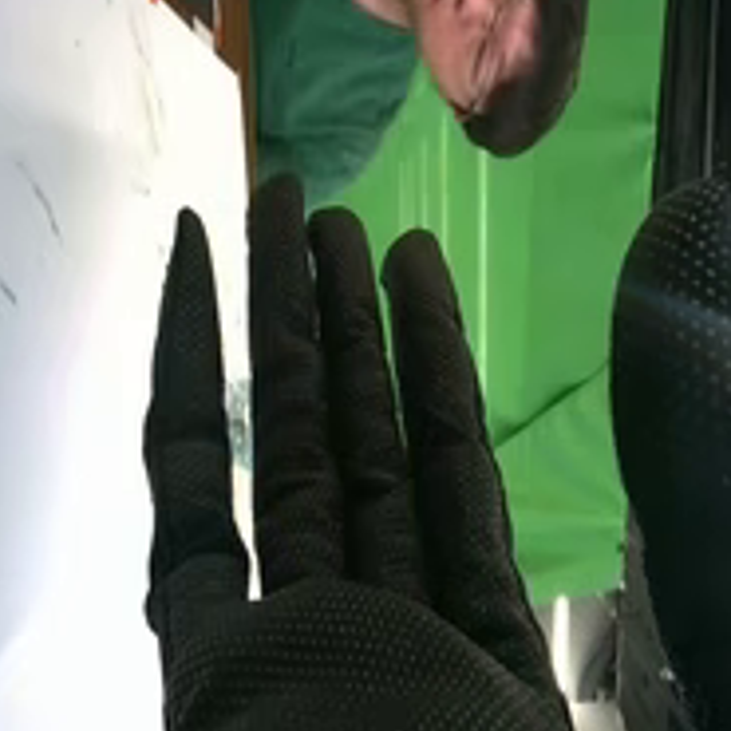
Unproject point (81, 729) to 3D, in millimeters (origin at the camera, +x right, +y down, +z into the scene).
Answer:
(-120, 86, 180)

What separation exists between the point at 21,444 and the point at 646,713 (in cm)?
338.9

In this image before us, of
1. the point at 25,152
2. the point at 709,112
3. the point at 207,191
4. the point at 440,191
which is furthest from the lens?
the point at 709,112

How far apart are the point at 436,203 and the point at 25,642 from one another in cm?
127.3

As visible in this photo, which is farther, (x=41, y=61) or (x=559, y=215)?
(x=559, y=215)

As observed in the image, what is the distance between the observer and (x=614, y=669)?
3034 millimetres

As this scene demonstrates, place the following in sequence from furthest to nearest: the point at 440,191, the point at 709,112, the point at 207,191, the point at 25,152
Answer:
the point at 709,112 → the point at 440,191 → the point at 207,191 → the point at 25,152

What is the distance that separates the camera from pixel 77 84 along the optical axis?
0.615 ft

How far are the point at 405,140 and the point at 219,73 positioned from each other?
989 millimetres

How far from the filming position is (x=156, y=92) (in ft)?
0.86

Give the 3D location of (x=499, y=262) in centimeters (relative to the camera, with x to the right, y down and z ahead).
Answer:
(40.6, -17.5, 137.3)

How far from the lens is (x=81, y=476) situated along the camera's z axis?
7.24 inches

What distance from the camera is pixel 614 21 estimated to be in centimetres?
131.9

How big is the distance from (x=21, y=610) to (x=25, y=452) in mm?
31

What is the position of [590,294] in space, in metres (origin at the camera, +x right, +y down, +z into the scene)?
(0.695, -0.123, 1.404)

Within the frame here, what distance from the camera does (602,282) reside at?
4.612 ft

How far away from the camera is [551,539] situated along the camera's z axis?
148.3 centimetres

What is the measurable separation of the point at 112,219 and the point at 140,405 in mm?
57

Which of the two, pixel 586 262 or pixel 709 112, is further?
pixel 709 112

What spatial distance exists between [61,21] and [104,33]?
0.108 feet

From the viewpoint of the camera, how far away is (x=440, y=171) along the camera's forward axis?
1327 mm

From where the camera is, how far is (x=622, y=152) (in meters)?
1.37

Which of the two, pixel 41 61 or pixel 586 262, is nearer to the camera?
pixel 41 61
